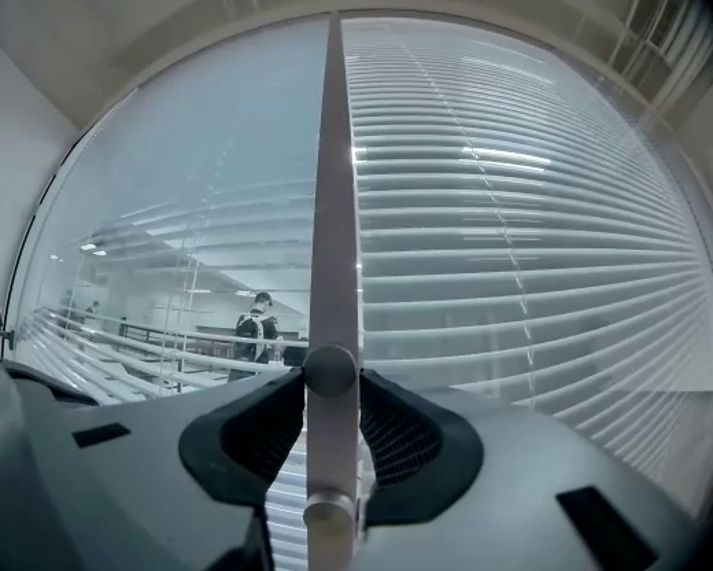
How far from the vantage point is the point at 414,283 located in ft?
0.487

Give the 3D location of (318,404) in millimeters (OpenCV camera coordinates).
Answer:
(-21, 73, 118)

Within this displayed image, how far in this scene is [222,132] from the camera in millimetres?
207

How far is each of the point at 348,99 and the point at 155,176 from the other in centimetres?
29.6

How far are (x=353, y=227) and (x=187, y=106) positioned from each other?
1.511ft

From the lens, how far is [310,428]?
11.7cm

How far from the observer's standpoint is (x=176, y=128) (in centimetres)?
22.0

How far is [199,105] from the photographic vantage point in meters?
0.234

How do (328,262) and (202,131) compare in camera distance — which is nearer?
(328,262)

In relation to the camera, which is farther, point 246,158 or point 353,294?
point 246,158

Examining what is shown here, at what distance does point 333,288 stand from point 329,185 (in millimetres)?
89

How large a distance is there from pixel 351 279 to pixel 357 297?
0.040 feet

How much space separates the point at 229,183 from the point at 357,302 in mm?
193

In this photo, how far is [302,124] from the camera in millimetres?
204

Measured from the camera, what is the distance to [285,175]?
18.7 cm

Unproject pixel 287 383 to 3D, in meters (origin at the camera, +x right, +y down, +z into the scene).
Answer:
(-0.033, 0.049, 0.094)

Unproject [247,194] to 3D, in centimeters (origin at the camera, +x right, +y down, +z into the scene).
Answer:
(-11.2, -9.4, 18.3)

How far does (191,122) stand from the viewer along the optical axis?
220mm

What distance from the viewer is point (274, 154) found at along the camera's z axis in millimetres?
193

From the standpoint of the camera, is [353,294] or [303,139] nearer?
[353,294]
